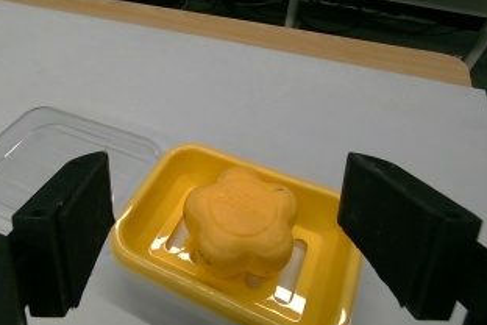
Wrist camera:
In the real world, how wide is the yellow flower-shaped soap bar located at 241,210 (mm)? approximately 59 mm
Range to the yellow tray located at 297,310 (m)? approximately 0.184 m
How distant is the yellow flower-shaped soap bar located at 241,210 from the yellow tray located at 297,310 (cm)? approximately 6.3 cm
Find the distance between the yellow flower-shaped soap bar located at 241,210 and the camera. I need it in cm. approximately 18.2 cm
